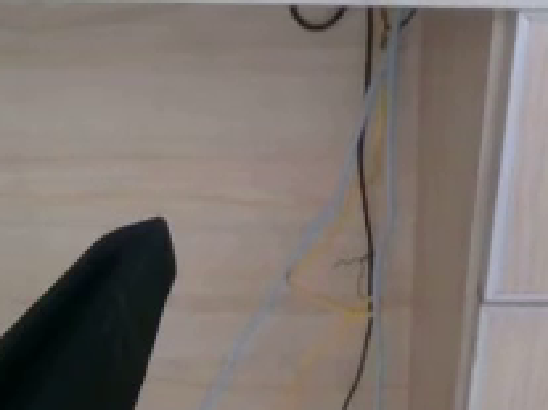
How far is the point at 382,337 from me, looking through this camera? ~998 mm.
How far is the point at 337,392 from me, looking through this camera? ~1102 mm.
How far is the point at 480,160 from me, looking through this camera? ~316 mm.
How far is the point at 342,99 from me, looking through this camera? ~845 mm.
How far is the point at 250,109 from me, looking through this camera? ~865 mm.
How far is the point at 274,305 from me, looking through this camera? ~1021 mm.
